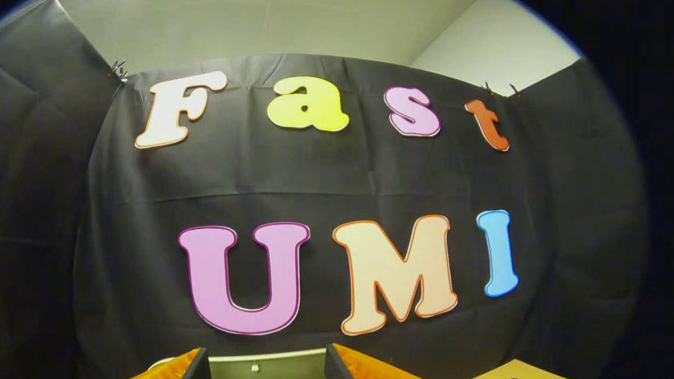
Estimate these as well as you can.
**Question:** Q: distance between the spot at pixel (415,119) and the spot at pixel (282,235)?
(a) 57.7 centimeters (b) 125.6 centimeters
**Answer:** (a)

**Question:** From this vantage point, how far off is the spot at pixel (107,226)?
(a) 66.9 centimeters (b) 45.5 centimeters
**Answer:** (b)

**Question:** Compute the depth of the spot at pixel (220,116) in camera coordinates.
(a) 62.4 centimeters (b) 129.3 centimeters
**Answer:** (a)

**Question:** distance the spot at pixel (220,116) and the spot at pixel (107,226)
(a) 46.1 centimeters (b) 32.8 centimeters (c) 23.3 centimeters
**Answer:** (a)

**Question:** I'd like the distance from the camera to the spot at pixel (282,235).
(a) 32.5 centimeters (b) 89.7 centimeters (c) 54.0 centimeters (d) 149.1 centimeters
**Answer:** (c)

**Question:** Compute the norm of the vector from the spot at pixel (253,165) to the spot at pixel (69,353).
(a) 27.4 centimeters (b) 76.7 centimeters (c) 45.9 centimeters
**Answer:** (b)

